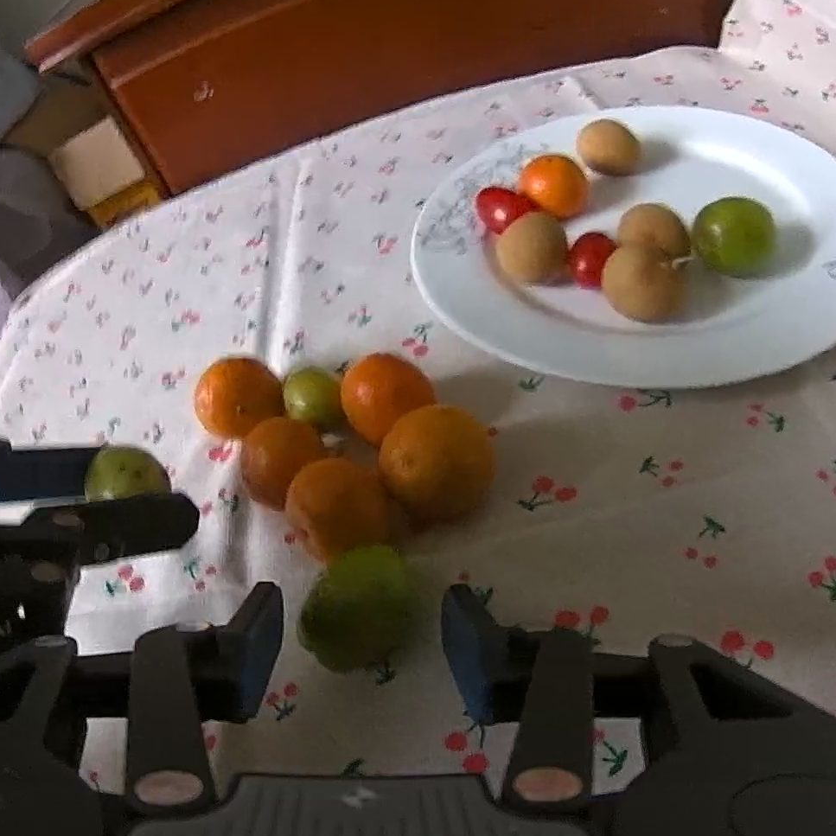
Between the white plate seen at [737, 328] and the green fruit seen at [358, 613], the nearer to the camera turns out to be the green fruit.
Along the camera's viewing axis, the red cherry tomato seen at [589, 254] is 218 millimeters out.
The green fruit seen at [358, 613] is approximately 32 millimeters in width.
